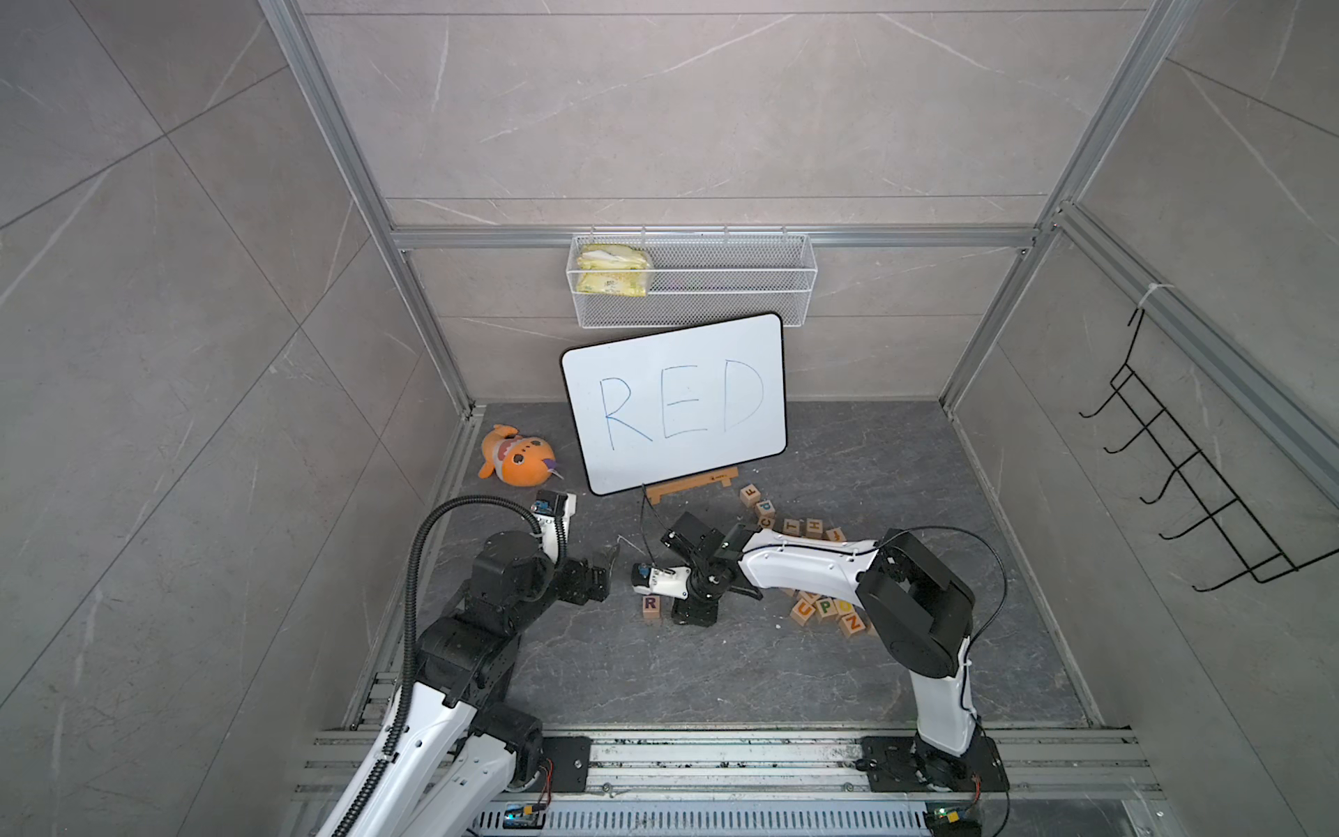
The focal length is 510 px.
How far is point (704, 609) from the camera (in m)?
0.808
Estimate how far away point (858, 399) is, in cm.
126.2
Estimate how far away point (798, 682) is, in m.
0.832
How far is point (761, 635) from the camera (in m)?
0.878
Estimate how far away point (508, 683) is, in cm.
82.2
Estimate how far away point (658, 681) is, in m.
0.831
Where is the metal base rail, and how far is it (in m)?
(582, 774), 0.745 m
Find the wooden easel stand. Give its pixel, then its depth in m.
(726, 477), 1.040 m
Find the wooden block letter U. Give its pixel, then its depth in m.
(803, 611), 0.875 m
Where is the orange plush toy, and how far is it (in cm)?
(522, 461), 101.2 cm
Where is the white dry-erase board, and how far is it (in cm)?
(657, 407), 95.3 cm
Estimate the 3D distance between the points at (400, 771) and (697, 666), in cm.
49.8
